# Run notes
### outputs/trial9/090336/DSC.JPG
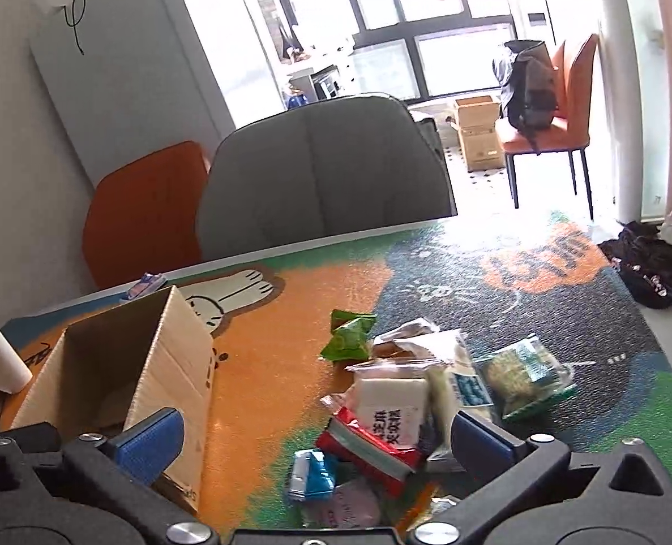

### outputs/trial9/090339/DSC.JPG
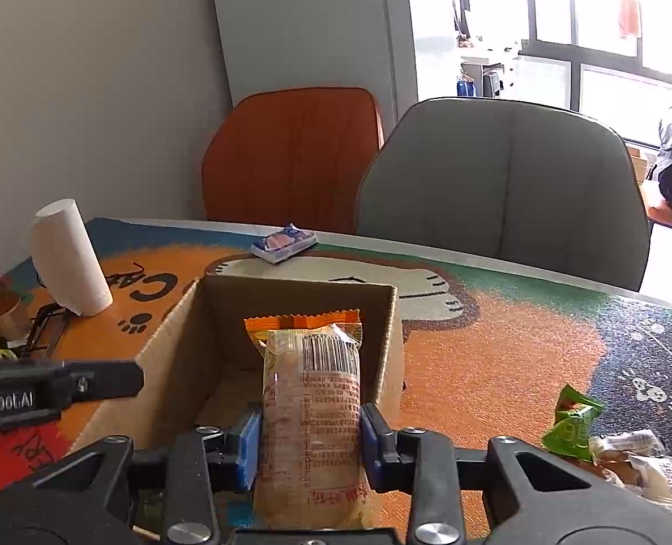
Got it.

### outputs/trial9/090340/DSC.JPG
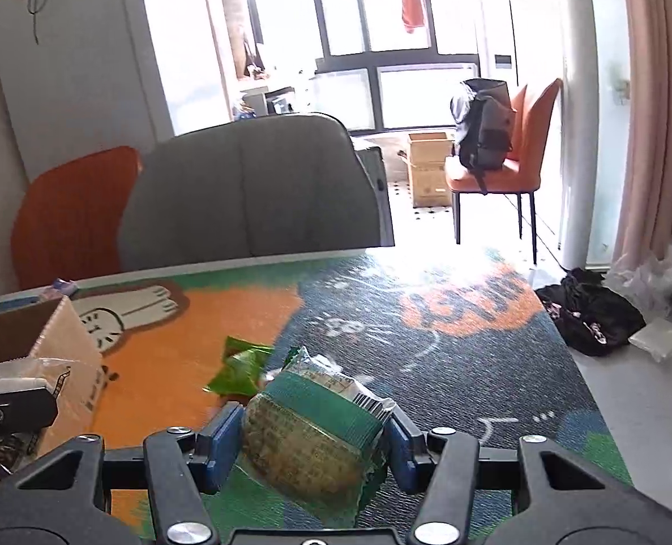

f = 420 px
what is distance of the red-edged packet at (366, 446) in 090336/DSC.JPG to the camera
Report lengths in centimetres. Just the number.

25.7

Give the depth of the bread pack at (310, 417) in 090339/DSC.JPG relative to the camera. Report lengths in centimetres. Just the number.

12.4

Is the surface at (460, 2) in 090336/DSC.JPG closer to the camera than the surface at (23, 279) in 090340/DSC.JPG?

no

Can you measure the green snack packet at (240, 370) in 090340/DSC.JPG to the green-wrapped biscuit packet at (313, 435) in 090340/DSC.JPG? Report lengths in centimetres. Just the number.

22.4

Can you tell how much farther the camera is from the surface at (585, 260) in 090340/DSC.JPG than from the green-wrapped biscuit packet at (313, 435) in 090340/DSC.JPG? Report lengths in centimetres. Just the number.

159.8

